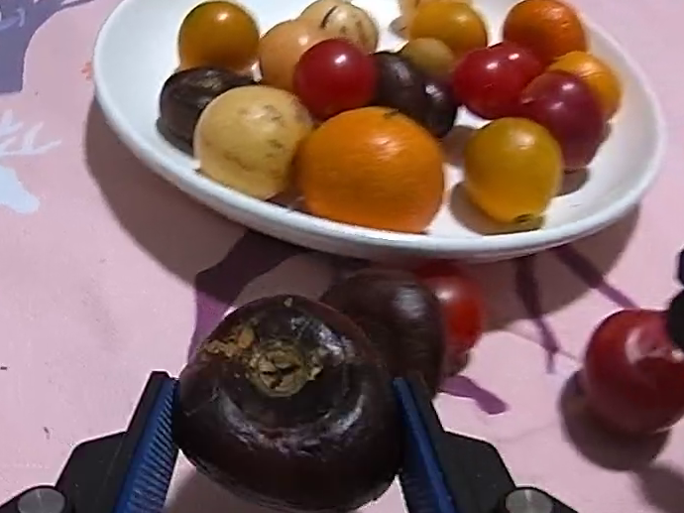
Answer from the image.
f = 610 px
- Does the dark chestnut-like fruit at [189, 88] fail to be nearer the lens than the dark purple-brown fruit at [283, 402]?
= yes
- Measuring x from the photo's centre, increasing to the right, is the dark chestnut-like fruit at [189, 88]'s horizontal error positive or negative?
= negative
- Once the picture is rotated 180 degrees, which would have the smaller top-origin y pixel value, the dark chestnut-like fruit at [189, 88] or the dark purple-brown fruit at [283, 402]?
= the dark purple-brown fruit
